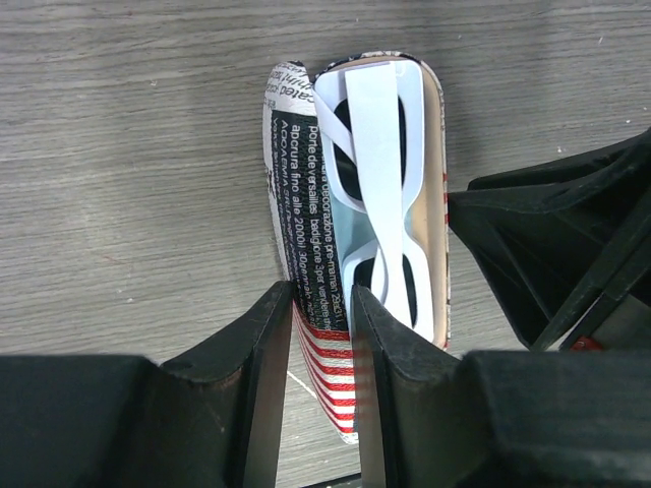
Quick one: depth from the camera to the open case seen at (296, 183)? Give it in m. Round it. Around 0.14 m
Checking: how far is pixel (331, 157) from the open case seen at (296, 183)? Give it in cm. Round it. Around 2 cm
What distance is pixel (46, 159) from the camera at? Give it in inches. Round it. Around 6 in
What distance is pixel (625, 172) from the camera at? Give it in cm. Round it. Around 9 cm
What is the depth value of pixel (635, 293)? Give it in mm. Around 109 mm
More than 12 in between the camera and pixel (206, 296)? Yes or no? No
